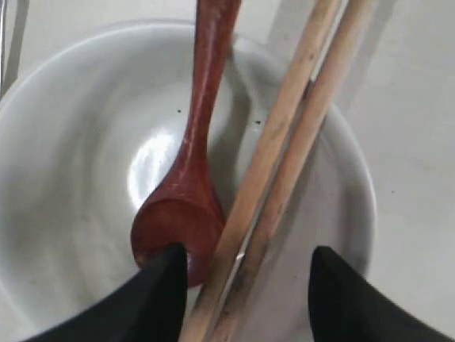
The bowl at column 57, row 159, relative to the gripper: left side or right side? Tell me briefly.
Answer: Should be left.
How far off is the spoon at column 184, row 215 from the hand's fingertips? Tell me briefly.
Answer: Distance is 4.3 cm.
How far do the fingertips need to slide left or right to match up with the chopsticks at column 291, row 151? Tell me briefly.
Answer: I'd say 1.5 cm to the right.
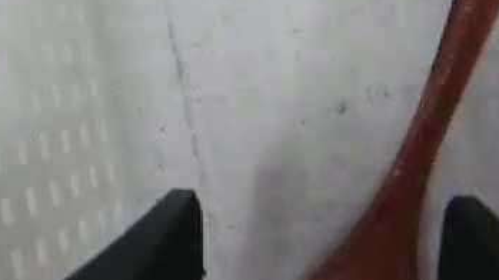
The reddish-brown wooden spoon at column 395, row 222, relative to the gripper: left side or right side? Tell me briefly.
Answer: Should be right.
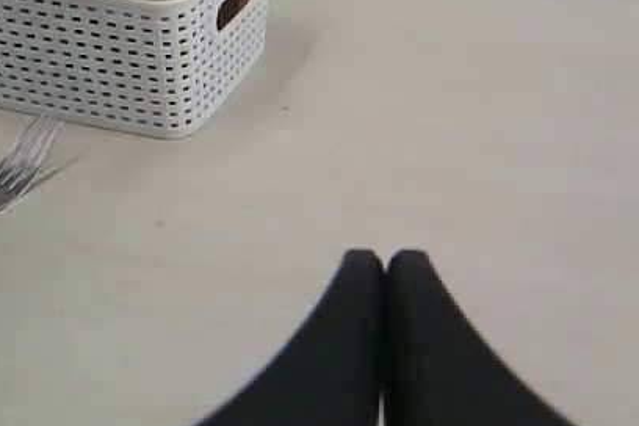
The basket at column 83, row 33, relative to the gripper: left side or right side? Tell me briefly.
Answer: Should be left.
